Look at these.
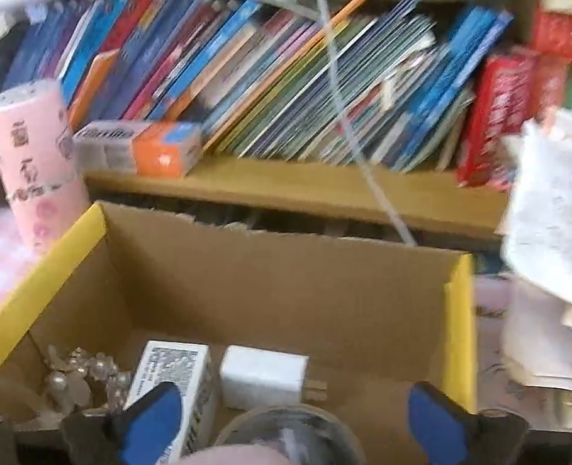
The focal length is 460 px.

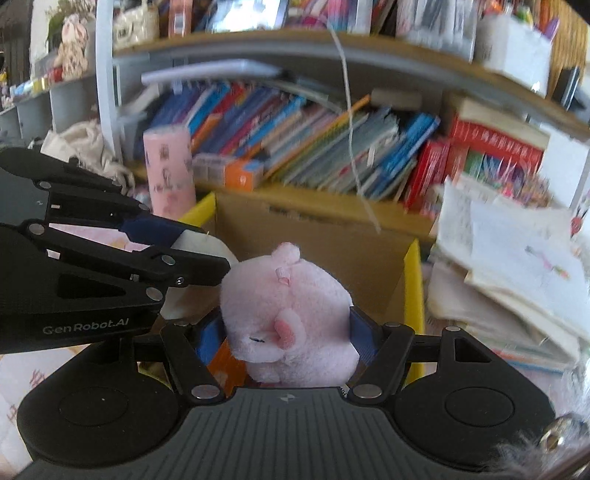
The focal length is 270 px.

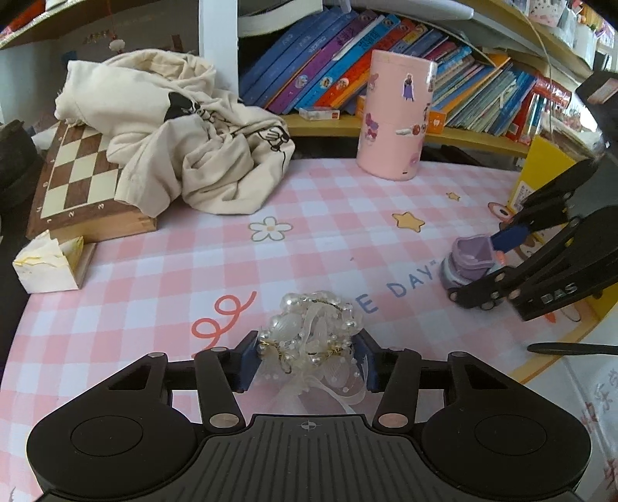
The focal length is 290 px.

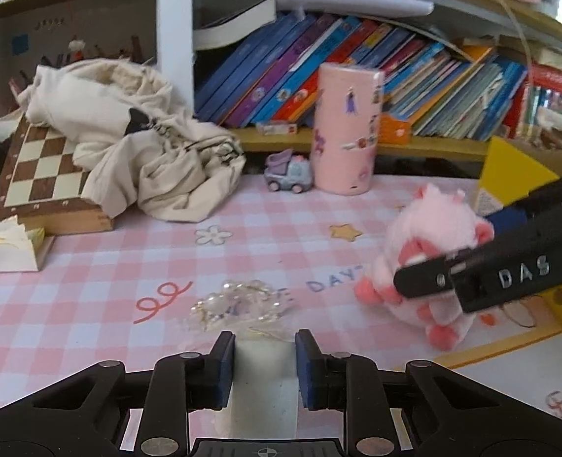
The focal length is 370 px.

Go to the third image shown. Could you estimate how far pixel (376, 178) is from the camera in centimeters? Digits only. 35.2
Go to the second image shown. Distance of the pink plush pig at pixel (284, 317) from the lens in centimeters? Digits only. 10.6
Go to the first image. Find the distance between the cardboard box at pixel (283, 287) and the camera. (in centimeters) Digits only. 29.5
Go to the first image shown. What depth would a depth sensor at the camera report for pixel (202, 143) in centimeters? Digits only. 51.1
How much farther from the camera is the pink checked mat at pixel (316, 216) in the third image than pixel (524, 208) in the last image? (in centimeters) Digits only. 8.7
